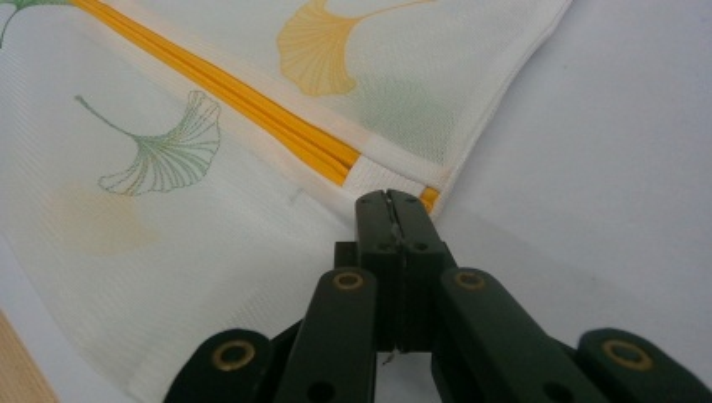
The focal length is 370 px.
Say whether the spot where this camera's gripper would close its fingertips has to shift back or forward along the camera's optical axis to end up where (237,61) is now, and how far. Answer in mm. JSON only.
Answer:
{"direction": "forward", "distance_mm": 40}

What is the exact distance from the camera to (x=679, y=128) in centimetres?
10.8

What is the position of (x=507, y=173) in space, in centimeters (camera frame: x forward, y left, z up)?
(11.2, -4.7, 0.9)

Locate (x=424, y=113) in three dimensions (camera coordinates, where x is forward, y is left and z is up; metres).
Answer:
(0.108, -0.021, 0.026)

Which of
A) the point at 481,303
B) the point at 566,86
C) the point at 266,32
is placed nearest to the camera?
the point at 481,303

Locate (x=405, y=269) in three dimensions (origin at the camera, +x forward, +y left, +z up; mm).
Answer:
(73, -10, -13)

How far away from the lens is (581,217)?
0.340 ft

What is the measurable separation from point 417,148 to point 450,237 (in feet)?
0.089

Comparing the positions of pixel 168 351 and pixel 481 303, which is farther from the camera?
pixel 168 351

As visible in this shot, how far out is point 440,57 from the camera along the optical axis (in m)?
0.116

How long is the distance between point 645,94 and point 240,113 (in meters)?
0.135

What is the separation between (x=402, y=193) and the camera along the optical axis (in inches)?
3.72

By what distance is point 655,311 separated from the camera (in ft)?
0.303

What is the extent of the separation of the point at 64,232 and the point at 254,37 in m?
0.105

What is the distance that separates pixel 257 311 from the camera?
9.6cm

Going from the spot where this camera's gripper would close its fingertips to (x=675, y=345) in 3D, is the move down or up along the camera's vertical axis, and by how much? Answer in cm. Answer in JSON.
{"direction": "down", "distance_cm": 2.7}

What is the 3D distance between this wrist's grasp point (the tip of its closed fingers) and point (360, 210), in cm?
2.7

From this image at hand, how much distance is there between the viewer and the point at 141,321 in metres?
0.103

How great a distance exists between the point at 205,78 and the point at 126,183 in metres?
0.053

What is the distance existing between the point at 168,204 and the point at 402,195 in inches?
3.13

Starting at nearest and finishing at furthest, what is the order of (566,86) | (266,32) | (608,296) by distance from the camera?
(608,296) < (566,86) < (266,32)

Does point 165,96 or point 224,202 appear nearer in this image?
point 224,202

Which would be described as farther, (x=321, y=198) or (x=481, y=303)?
(x=321, y=198)

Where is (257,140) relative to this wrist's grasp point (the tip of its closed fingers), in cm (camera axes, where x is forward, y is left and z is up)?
(0.8, 4.1, 2.9)

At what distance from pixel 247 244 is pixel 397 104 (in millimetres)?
61

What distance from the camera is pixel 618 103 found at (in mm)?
114

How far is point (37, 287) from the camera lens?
0.397 feet
